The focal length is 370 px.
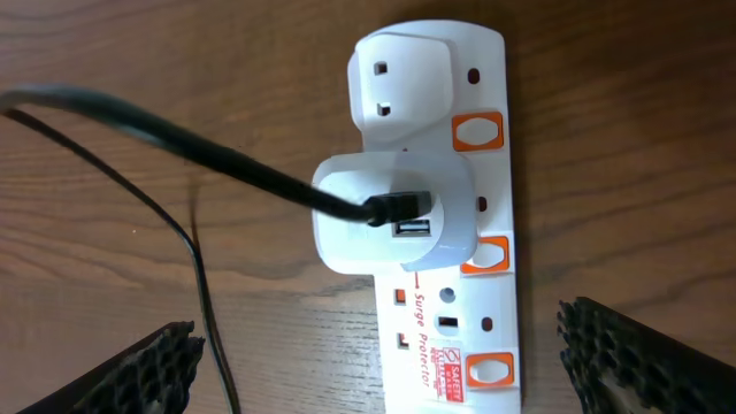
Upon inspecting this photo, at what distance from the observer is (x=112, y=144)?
28.3 centimetres

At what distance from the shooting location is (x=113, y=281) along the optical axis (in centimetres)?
30.1

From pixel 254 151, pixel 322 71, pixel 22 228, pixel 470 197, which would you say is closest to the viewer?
pixel 470 197

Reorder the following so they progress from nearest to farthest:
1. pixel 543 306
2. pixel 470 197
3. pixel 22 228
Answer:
pixel 470 197, pixel 543 306, pixel 22 228

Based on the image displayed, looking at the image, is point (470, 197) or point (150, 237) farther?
point (150, 237)

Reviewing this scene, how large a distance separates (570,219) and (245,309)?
20.7cm

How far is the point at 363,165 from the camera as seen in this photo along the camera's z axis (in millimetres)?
150

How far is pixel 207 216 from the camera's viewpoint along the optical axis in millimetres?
257

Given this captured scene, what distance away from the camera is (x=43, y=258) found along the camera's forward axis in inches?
13.10

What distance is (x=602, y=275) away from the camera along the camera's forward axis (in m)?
0.18

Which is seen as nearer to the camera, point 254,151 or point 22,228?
point 254,151

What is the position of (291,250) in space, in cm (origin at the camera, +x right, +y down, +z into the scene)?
(-4.6, 2.8, 23.6)

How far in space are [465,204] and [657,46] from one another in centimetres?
11.1

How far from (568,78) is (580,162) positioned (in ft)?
0.13

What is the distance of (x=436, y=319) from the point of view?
181 mm

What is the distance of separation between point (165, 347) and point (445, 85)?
140 millimetres

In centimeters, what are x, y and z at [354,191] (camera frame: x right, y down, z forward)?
(-0.4, -0.6, 15.2)

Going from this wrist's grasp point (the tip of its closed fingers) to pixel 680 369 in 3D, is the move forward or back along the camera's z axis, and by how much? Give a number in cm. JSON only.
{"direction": "back", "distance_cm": 3.3}

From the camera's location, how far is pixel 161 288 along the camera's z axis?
0.926 ft

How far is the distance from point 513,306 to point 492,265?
0.02 metres

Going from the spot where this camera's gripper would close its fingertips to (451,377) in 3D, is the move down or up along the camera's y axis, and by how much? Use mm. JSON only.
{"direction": "down", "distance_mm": 50}

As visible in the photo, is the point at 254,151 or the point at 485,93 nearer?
the point at 485,93

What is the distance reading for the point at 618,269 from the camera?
17.3cm

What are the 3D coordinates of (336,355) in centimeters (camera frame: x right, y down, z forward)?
(-1.8, 9.4, 23.3)

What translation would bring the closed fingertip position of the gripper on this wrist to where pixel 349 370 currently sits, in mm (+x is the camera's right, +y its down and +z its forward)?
(-9, 68, 136)

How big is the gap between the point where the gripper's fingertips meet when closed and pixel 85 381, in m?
0.06

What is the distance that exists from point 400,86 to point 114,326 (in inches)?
12.05
